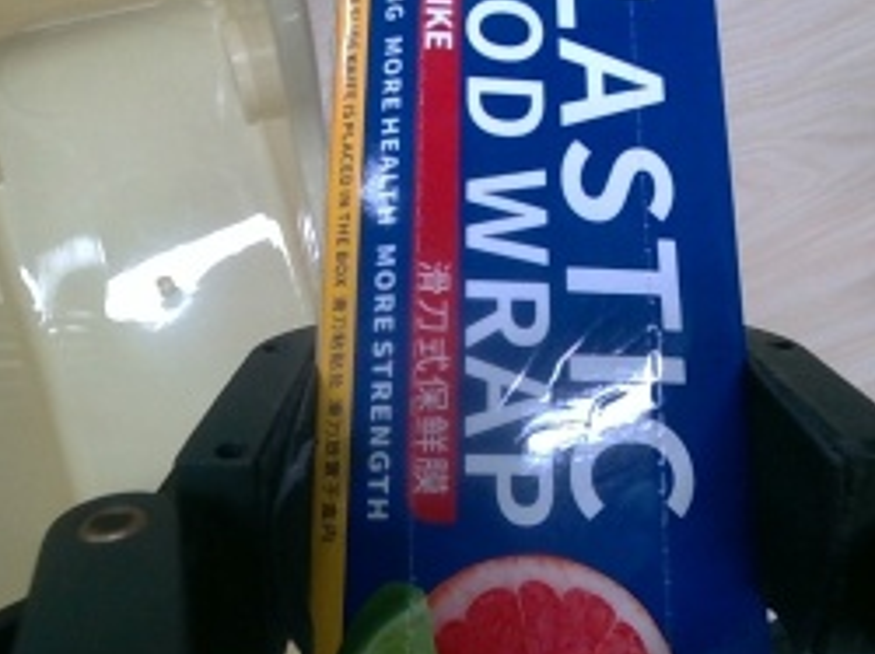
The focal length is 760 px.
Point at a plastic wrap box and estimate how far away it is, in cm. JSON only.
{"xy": [547, 347], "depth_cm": 9.1}
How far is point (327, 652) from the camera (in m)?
0.081
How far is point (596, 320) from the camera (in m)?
0.093
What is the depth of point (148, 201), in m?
0.380
